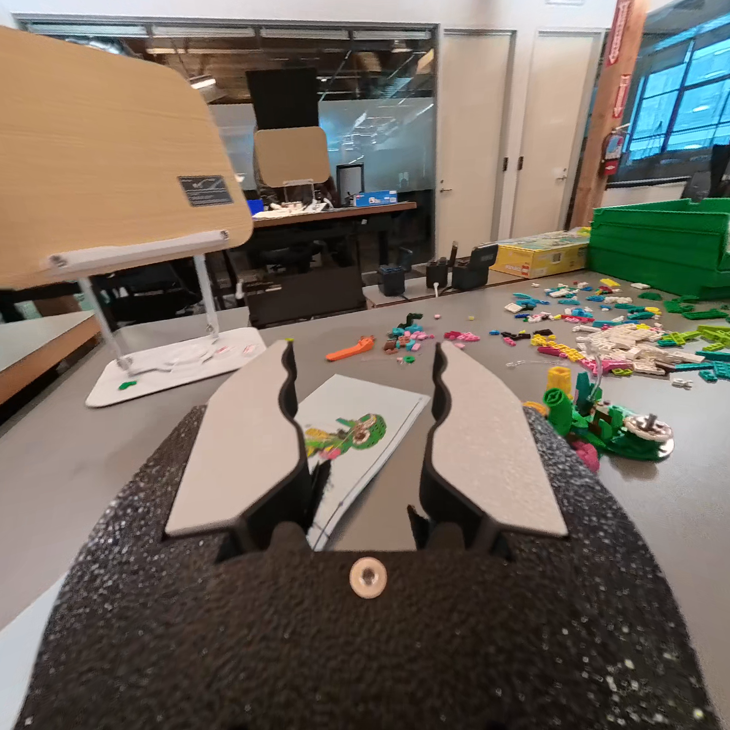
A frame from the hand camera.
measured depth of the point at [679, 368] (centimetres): 32.9
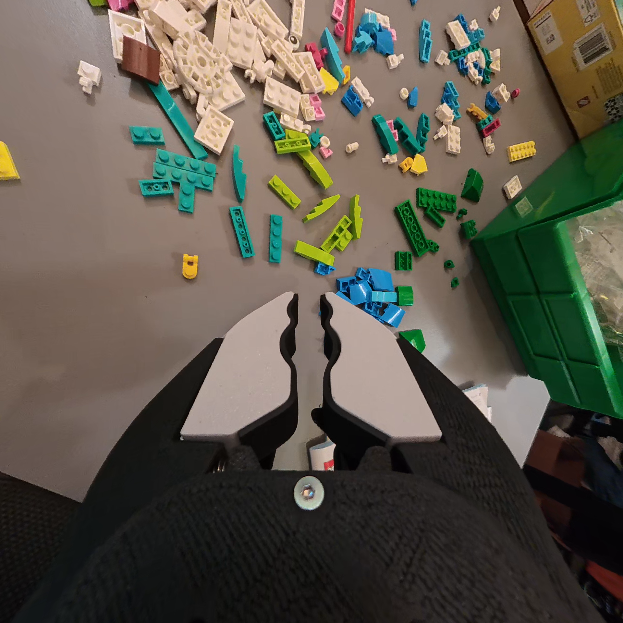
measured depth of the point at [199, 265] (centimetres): 16.2
